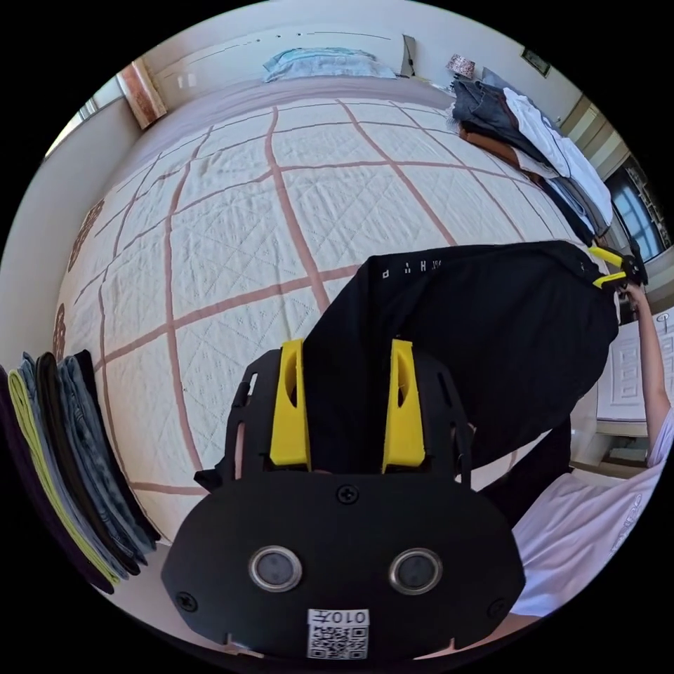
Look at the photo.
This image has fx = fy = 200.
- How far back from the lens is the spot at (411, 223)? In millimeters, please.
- about 210 mm
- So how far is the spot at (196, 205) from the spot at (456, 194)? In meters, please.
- about 0.407 m
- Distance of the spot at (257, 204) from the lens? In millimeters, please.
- about 208 mm
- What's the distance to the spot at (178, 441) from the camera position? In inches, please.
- about 6.3 in
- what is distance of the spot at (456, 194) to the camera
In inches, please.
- about 9.0 in
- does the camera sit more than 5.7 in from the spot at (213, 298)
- yes
